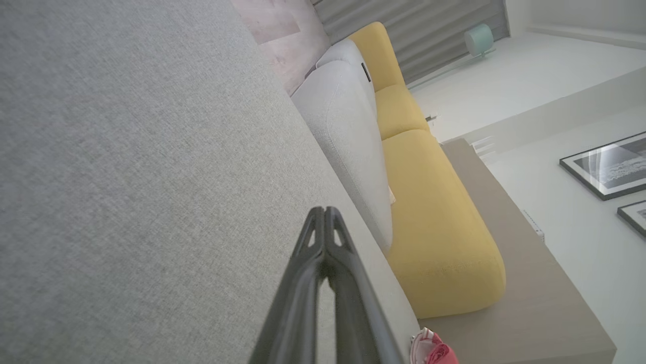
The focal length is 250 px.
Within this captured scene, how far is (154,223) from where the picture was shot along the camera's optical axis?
0.139 meters

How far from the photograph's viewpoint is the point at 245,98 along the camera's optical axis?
26.0 centimetres

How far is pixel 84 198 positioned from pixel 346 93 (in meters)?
0.966

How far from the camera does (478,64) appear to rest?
9.276ft

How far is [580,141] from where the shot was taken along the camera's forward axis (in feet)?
5.356

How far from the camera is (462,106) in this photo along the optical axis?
223.9cm

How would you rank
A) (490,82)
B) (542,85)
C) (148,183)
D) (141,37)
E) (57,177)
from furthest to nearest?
1. (490,82)
2. (542,85)
3. (141,37)
4. (148,183)
5. (57,177)

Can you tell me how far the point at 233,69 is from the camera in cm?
26.4

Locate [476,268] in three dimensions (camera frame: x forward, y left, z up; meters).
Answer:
(0.800, -0.508, -0.248)

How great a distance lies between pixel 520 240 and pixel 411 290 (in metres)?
0.599

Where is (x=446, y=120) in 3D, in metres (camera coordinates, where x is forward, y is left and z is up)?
(2.198, -1.113, 0.655)

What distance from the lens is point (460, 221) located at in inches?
36.33

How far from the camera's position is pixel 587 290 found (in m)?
1.017

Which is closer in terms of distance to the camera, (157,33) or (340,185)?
(157,33)

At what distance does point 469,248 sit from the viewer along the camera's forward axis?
827 mm

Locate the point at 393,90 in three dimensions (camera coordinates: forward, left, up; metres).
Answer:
(2.492, -0.724, 1.044)

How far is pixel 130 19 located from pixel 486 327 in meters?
1.200

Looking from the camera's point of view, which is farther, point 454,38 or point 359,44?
point 454,38

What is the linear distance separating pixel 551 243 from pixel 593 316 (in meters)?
0.612

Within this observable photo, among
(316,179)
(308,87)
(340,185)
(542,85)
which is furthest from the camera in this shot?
(542,85)

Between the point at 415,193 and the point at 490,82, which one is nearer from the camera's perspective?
the point at 415,193

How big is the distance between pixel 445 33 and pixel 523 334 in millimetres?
3561

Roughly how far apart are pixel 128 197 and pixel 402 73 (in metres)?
3.940
